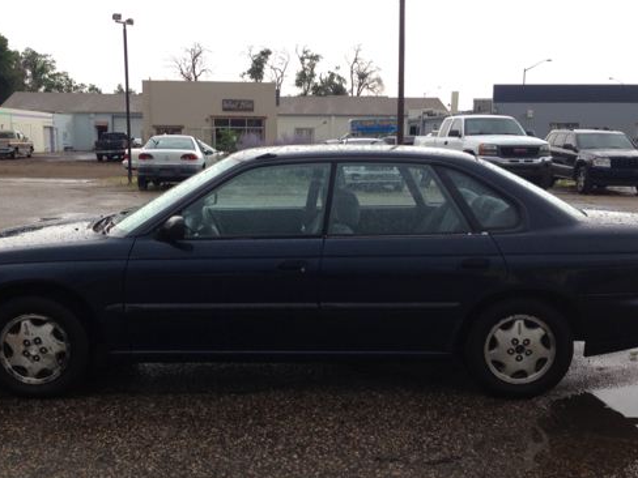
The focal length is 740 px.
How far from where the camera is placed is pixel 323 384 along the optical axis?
15.9 ft

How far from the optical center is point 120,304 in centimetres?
434

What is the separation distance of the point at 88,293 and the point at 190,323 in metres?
0.62

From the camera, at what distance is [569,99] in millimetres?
47189

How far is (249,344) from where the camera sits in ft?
14.5

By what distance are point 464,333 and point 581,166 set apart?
17977 millimetres

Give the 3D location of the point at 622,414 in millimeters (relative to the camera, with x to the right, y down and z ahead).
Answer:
(1779, 1031, 4387)

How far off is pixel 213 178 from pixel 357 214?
2.97 feet

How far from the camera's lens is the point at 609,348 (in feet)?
15.0

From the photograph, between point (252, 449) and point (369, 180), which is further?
point (369, 180)

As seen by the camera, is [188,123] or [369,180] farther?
[188,123]

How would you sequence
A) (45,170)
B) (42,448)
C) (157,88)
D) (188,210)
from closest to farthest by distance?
1. (42,448)
2. (188,210)
3. (45,170)
4. (157,88)

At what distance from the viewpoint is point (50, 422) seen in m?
4.11

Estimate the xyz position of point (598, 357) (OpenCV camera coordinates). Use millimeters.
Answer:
(2075, 881, 5577)

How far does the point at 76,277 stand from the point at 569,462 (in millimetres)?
2877

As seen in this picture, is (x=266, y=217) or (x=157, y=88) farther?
(x=157, y=88)

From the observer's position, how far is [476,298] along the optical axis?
442 cm

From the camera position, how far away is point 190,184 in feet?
15.4

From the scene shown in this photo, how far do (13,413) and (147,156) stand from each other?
17.3 m

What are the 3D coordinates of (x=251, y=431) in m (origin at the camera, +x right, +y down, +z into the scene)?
(-0.37, 1.05, 4.03)

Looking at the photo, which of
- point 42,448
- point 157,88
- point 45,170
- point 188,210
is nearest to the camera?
point 42,448

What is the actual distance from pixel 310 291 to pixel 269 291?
24 cm

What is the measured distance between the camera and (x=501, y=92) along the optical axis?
154ft
